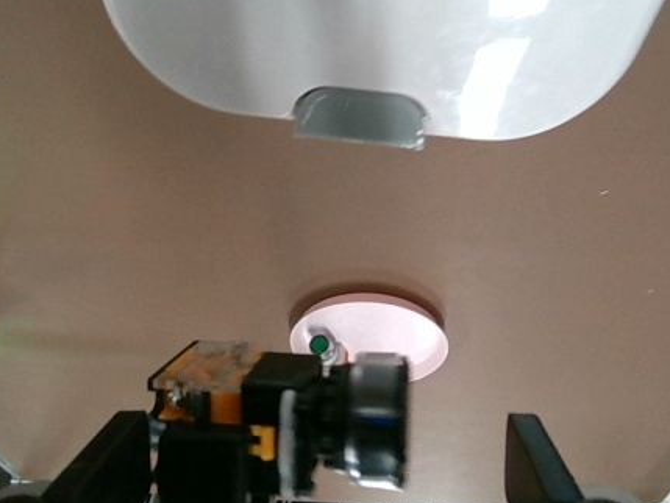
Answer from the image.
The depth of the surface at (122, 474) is 5.5 inches.
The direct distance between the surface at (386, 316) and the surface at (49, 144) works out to 14.5 inches.
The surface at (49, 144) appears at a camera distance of 20.8 inches.
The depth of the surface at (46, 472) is 46.3 inches.
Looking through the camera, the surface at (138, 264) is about 25.7 inches away.
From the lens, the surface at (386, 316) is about 26.1 inches away.
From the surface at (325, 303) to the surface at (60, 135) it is 12.1 inches.
